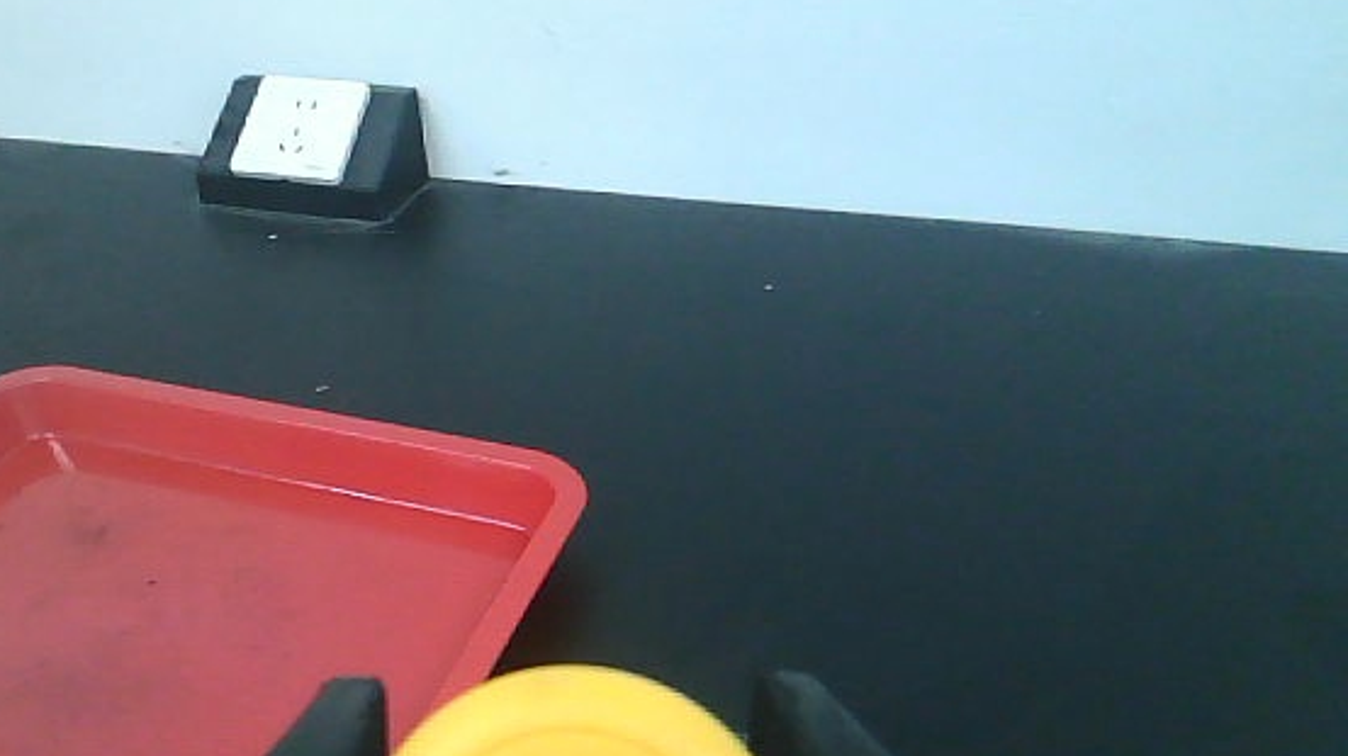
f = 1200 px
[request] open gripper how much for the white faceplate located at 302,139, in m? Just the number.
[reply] 0.087
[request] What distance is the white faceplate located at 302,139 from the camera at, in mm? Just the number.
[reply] 872
